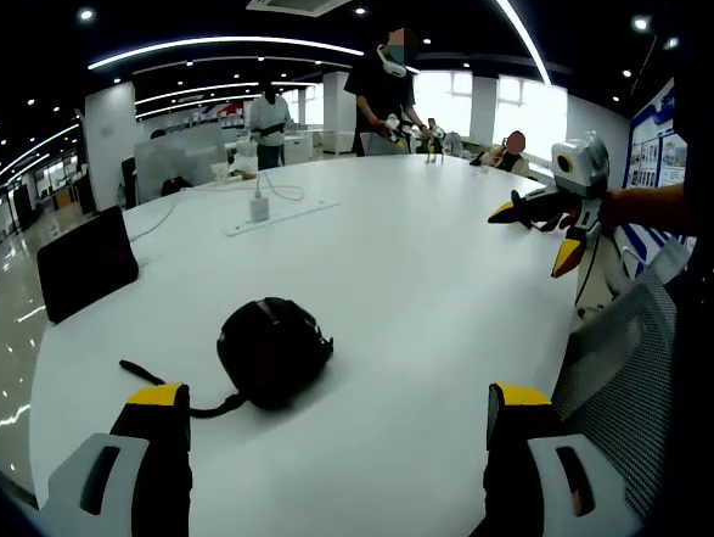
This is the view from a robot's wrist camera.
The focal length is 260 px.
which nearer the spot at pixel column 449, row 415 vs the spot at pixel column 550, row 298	the spot at pixel column 449, row 415
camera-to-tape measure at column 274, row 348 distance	0.18m
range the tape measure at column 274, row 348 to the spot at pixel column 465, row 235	0.49m
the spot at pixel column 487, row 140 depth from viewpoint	4.26m
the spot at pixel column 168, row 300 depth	0.31m
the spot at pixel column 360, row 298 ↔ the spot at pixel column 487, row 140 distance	5.40m
